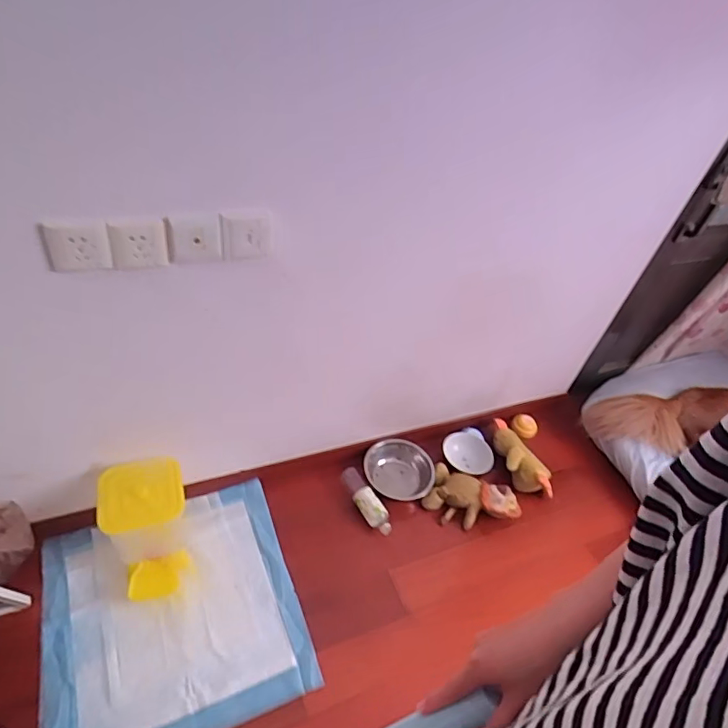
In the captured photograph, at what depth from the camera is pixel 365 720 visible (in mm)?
1094

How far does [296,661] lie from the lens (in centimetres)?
117.6

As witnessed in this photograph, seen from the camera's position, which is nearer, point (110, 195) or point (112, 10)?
point (112, 10)

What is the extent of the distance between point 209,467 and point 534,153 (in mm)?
1153

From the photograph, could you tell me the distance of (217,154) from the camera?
2.263ft

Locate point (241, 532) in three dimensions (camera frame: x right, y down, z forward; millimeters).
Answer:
(-341, 471, 1388)

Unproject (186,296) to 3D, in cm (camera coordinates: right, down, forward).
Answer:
(-35.3, -13.5, 99.0)

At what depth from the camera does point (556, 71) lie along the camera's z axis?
2.954 ft

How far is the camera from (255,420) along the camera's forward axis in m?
1.463

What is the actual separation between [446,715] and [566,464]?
1439 mm

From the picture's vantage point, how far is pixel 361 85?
617 millimetres

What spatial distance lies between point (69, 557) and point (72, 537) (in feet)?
0.174

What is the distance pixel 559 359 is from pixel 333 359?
2.847 ft

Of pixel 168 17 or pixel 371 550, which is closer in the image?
pixel 168 17

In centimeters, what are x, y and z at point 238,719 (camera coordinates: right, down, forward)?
(-27.3, 77.3, 108.4)

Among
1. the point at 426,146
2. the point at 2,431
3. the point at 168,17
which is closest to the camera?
the point at 168,17

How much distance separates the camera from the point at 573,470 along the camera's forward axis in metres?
1.721

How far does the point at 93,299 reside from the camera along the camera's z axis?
3.014 ft

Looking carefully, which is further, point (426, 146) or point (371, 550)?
point (371, 550)

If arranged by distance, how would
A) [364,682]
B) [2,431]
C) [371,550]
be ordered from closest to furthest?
[2,431] < [364,682] < [371,550]

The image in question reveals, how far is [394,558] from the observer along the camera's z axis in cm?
142.3

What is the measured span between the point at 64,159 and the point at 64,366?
500mm

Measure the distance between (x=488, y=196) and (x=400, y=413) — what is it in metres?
0.825
